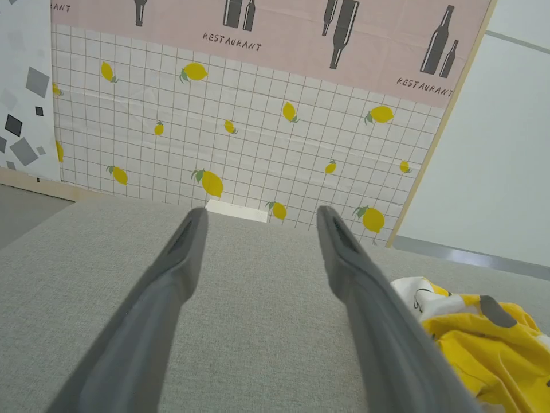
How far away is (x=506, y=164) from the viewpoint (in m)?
1.13

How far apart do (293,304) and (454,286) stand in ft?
0.89

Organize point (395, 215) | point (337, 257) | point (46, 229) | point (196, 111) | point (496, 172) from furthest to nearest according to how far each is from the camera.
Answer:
point (496, 172) → point (395, 215) → point (196, 111) → point (46, 229) → point (337, 257)

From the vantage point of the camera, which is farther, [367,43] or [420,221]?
[420,221]

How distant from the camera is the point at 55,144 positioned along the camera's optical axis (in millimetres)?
910

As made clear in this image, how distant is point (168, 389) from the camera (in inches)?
8.16

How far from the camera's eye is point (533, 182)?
116.0 cm

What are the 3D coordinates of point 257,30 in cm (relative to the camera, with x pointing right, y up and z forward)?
(-5.0, 50.8, 78.1)

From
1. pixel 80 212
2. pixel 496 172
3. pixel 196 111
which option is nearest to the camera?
pixel 80 212

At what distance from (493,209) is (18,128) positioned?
1858 millimetres

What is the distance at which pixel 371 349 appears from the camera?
6.3cm

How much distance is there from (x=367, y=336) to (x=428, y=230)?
1.35 m

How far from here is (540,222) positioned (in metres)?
1.24

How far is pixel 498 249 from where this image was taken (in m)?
1.29

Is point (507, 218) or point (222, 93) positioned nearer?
point (222, 93)

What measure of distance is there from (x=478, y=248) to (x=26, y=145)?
73.64 inches

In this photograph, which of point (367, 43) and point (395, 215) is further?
point (395, 215)

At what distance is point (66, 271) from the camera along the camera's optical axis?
0.940 ft

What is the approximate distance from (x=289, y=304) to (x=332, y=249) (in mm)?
245

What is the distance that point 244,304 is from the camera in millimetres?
297

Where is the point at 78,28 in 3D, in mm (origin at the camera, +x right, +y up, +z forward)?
(-595, 541, 763)

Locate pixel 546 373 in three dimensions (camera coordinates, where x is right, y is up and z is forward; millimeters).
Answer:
(209, -128, 222)

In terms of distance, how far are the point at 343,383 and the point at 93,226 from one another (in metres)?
0.36
